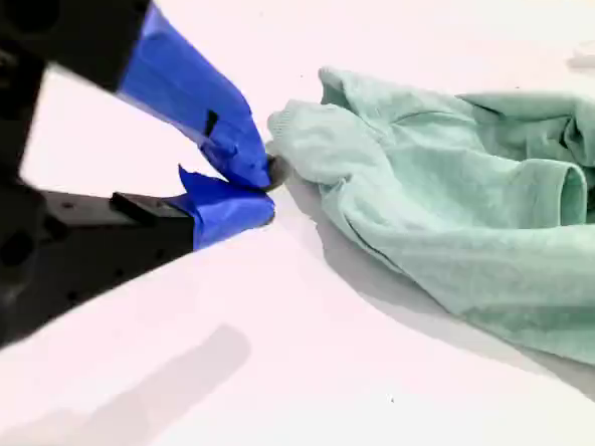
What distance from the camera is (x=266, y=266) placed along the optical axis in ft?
0.543

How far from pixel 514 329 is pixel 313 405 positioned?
0.064m

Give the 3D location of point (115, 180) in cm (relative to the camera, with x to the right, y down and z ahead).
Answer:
(-9.3, -2.4, 22.7)

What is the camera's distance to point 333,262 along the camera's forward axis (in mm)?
164

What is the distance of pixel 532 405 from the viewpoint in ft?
0.376

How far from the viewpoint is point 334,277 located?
0.158 meters

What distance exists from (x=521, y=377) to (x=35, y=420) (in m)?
0.133

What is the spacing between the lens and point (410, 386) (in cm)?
12.2

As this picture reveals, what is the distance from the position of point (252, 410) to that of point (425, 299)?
0.218 feet

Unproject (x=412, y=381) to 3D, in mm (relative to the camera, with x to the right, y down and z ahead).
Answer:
(32, 49, 123)

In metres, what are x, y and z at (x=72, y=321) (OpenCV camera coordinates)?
(-0.076, 0.037, 0.153)

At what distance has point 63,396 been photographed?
0.428 feet

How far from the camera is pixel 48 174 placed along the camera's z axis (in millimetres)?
237

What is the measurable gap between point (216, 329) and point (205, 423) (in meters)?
0.032

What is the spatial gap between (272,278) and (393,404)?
0.062 meters

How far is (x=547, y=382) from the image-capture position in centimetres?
11.9

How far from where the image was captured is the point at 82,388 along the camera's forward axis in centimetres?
13.2

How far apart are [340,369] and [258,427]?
0.091 feet
